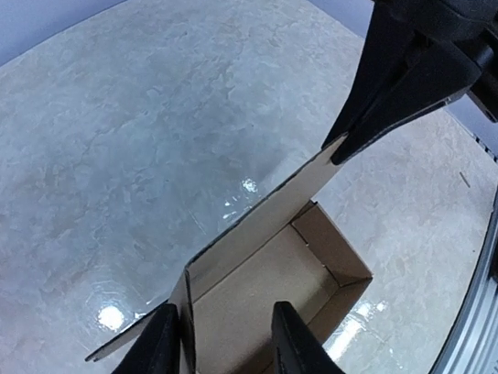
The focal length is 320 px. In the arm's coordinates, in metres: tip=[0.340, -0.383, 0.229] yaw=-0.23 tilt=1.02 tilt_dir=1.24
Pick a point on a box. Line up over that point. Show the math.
Box: pixel (284, 251)
Going straight down, the gripper lands at: (188, 329)
Gap right in the picture ≈ 0.097 m
Gap up in the picture ≈ 0.079 m
Picture right, in the arm's axes = (cos(yaw), sin(yaw)) = (cos(-0.23), sin(-0.23)) = (0.974, -0.228)
Picture up, in the arm's axes = (-sin(yaw), cos(yaw)) = (0.228, 0.974)
Move = gap right * picture right + gap up * picture up = 0.097 * (0.974, -0.228) + 0.079 * (0.228, 0.974) = (0.112, 0.055) m
Goal = tip + move = (0.340, -0.383) + (0.112, 0.055) = (0.452, -0.328) m
Length of the move = sqrt(0.112^2 + 0.055^2) = 0.125 m
Lined up before moving (within 0.02 m)? 0.125 >= 0.02, so no
